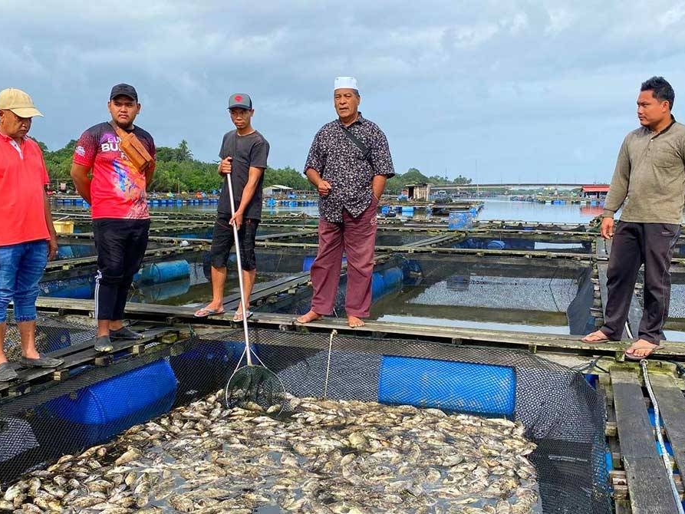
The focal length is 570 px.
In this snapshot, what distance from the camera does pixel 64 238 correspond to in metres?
15.3

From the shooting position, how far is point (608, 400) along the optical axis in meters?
4.38

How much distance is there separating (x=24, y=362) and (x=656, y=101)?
17.2 ft

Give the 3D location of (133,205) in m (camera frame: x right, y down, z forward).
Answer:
(-1.80, -0.44, 4.90)

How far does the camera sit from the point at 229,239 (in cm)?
577

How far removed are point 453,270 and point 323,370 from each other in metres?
7.02

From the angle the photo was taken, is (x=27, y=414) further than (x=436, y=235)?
No

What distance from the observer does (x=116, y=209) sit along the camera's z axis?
4823mm

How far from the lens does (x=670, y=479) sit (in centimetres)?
294

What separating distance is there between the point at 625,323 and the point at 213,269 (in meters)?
4.03

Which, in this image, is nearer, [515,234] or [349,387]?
[349,387]

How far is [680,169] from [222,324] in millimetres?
4384

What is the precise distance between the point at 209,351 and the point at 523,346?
3007mm

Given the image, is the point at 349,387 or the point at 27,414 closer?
the point at 27,414

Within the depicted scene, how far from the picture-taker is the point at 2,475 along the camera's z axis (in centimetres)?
367

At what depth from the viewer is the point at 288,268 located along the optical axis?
13064 mm

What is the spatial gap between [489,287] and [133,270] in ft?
26.3

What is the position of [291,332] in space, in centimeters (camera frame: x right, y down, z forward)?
(-50, 75, 569)

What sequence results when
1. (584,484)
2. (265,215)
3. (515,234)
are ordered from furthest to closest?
(265,215), (515,234), (584,484)

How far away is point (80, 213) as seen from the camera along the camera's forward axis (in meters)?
30.9

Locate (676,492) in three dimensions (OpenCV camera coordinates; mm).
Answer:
(1642, 1154, 2849)

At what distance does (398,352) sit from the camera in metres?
5.22

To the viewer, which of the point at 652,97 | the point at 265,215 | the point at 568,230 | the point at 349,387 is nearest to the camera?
the point at 652,97
